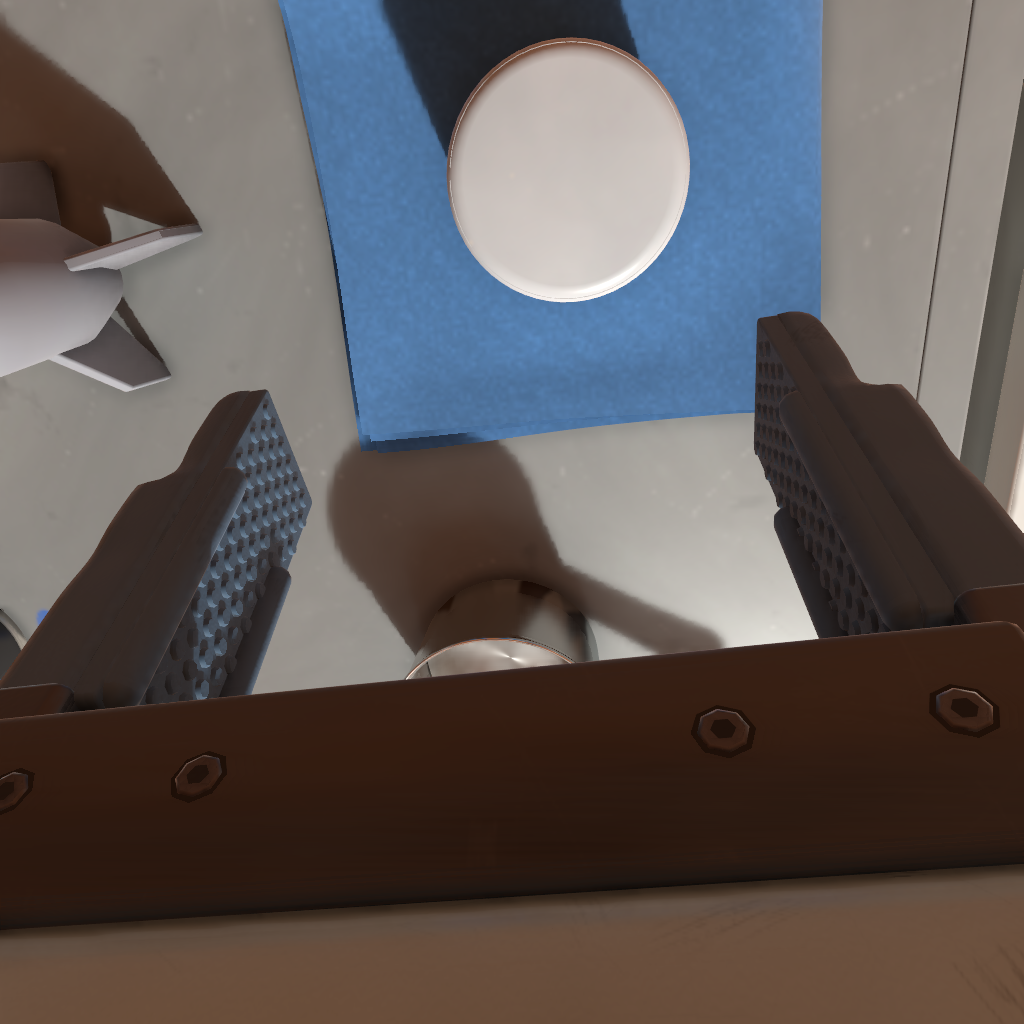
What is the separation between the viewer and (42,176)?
10.09 inches

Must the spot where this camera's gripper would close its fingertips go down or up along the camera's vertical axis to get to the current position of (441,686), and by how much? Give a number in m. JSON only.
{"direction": "down", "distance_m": 0.034}

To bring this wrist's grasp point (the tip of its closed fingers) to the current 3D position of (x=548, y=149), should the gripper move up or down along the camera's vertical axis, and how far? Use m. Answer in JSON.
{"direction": "up", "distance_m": 0.074}

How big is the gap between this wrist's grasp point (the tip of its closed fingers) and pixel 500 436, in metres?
0.132

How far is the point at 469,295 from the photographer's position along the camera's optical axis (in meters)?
0.265

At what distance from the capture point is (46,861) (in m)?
0.061

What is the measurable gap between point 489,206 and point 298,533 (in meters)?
0.105

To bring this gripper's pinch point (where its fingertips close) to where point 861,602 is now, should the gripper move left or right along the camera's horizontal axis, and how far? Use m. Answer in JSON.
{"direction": "right", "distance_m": 0.044}

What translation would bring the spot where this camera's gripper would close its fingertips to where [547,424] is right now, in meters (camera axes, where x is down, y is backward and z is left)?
(-0.013, -0.129, -0.012)

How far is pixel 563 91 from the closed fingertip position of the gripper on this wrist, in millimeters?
96

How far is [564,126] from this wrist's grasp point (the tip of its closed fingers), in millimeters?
91

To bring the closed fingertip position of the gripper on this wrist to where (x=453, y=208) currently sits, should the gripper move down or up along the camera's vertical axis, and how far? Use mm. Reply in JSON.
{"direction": "up", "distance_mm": 63}

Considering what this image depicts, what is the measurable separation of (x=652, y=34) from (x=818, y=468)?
188 mm

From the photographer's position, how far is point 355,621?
12.69 inches

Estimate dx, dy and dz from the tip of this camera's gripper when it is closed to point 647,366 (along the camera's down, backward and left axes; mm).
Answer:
(-32, -116, -46)

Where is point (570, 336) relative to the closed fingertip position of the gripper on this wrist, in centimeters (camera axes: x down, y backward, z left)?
(-4.2, -11.5, -1.9)

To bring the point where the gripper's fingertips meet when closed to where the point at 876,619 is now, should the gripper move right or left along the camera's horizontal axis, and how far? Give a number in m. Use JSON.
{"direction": "right", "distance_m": 0.044}

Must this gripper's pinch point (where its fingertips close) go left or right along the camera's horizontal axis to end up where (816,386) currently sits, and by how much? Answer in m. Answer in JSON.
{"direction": "right", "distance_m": 0.045}

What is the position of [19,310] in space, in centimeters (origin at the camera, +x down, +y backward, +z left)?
(-5.2, -20.2, 12.8)

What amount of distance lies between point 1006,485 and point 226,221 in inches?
11.56
